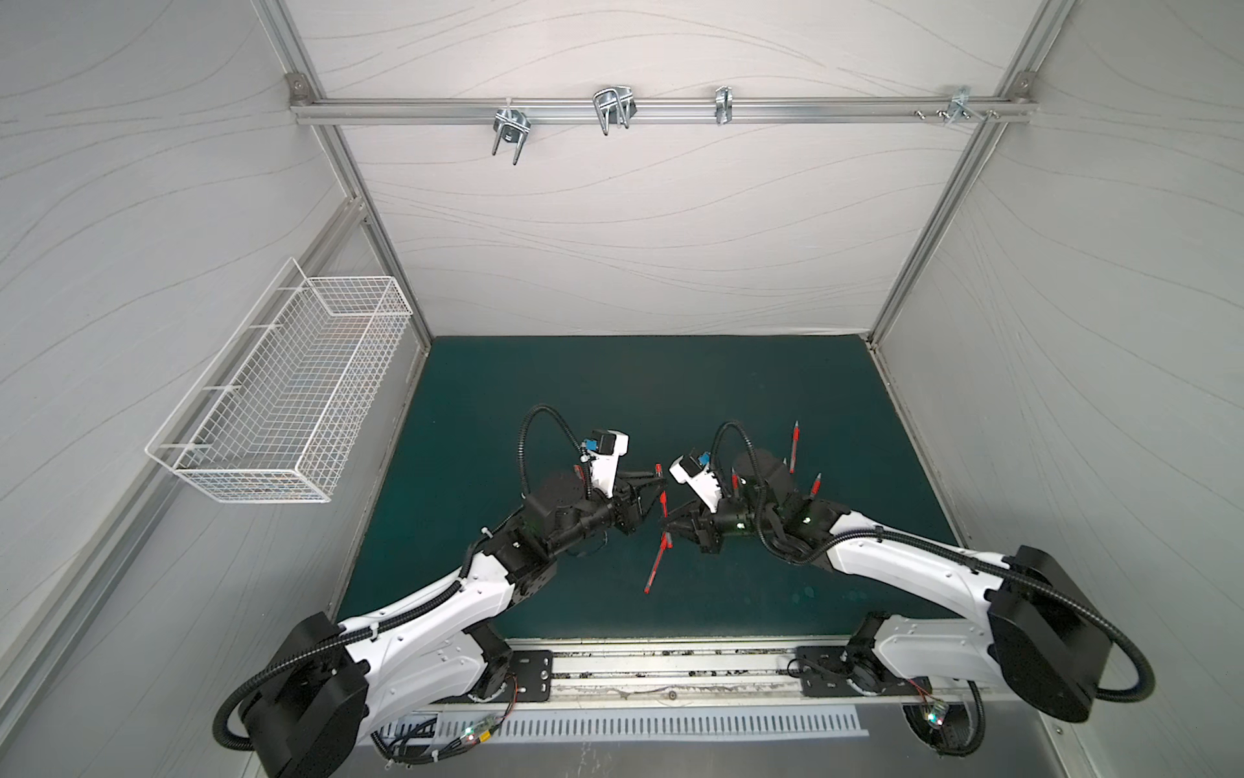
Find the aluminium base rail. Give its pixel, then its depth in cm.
(589, 675), 76.5 cm
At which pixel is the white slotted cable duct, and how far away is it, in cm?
(442, 727), 71.1 cm
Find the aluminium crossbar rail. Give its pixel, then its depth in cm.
(303, 110), 78.7 cm
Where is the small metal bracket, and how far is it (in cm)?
(724, 113), 79.7 cm
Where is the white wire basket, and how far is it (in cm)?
(283, 409), 70.0 cm
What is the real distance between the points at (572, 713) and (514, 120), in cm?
95.6
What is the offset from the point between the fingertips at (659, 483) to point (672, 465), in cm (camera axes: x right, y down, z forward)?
1.8, -3.4, -2.3
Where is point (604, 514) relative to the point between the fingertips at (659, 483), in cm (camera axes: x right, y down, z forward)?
-8.3, 2.6, -8.2
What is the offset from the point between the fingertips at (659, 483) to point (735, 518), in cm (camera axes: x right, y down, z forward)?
10.7, 3.7, -6.1
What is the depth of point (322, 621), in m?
0.444
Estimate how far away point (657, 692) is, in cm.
74.3
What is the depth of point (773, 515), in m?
0.640
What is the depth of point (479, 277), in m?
1.122
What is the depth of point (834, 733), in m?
0.710
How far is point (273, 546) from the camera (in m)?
0.728
